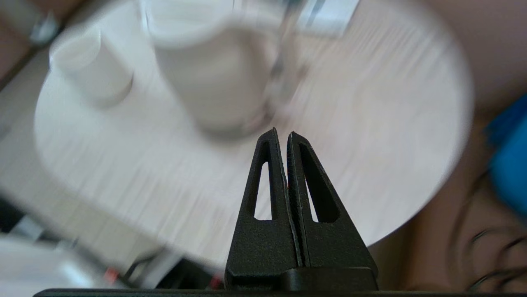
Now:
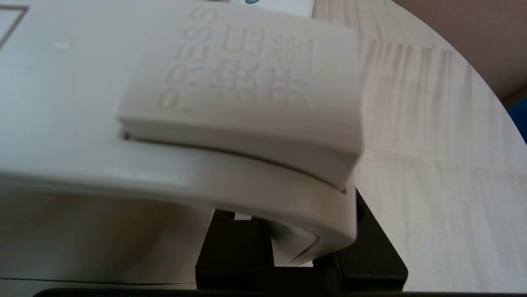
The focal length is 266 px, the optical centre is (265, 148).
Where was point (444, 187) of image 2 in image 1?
[419, 110]
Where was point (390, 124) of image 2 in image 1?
[395, 76]
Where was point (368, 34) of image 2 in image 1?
[396, 26]
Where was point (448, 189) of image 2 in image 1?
[421, 111]
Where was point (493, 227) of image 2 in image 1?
[442, 131]
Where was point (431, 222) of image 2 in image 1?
[406, 125]
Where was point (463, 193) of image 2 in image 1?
[430, 114]
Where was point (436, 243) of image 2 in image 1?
[405, 135]
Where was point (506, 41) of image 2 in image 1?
out of view
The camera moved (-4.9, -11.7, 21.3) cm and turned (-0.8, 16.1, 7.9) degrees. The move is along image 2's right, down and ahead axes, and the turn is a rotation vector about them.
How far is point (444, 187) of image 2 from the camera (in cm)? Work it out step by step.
Same point in image 1: (419, 110)
Lens distortion: small
With the camera's turn undone = (419, 110) rotated by (0.8, -16.1, -7.9) degrees = (326, 97)
Parallax in x = 326 - 444 = -118 px
Pixels from centre = 326 - 265 = 61 px
Depth = (focal length · move right - pixels from centre · move ahead) / parallax = (266 · (-4.9) - 61 · 21.3) / (-118) = (-1303.4 - 1299.3) / (-118) = -2602.7 / (-118) = 22.1 cm
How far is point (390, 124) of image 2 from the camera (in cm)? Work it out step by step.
Same point in image 1: (395, 76)
Lens distortion: small
With the camera's turn undone = (395, 76) rotated by (0.8, -16.1, -7.9) degrees = (302, 67)
Parallax in x = 302 - 390 = -88 px
Pixels from centre = 302 - 265 = 37 px
Depth = (focal length · move right - pixels from centre · move ahead) / parallax = (266 · (-4.9) - 37 · 21.3) / (-88) = (-1303.4 - 788.1) / (-88) = -2091.5 / (-88) = 23.8 cm
